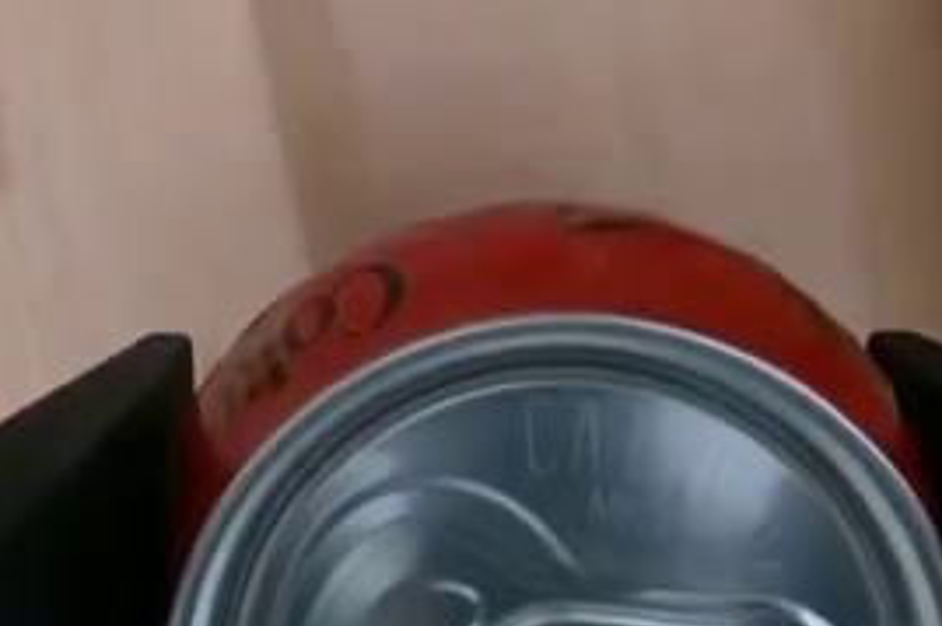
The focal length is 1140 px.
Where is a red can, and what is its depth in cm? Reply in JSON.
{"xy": [565, 582], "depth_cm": 7.7}
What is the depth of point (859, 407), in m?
0.080
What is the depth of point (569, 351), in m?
0.076
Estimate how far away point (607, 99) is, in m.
0.186
